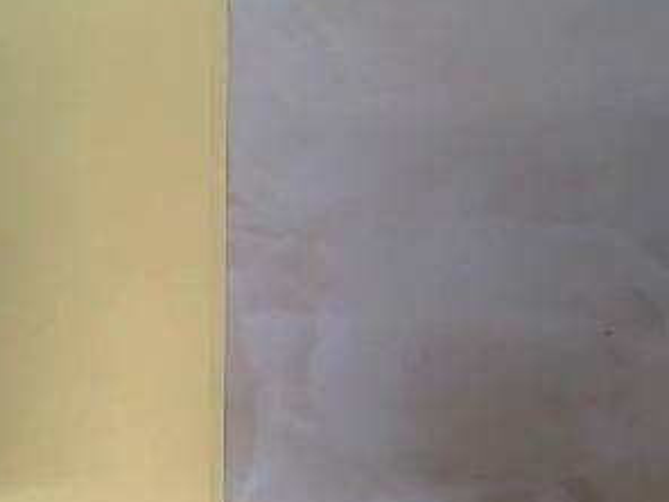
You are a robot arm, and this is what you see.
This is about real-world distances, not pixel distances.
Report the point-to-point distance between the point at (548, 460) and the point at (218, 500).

About 5.2 cm.

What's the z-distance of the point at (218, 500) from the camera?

About 13.6 cm.

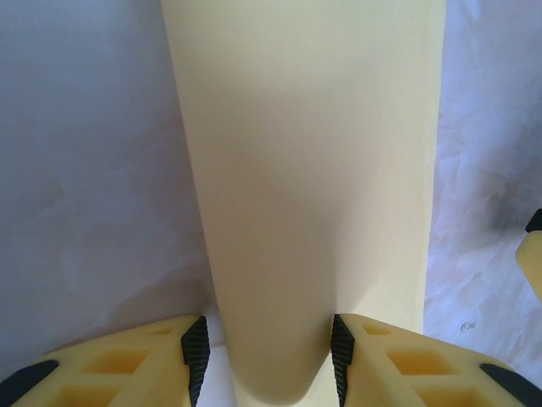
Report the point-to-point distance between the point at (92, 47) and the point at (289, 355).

About 10.1 cm.

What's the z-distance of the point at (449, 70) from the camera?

About 11.4 cm.

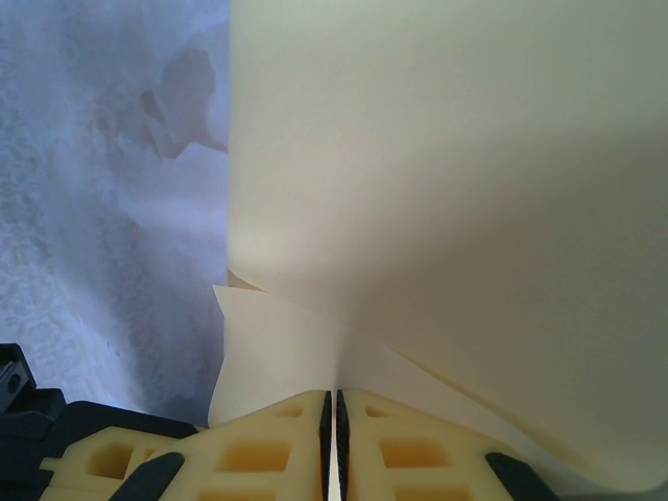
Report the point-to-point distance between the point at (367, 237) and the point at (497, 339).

About 2.9 cm.

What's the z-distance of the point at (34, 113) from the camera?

About 19.3 cm.

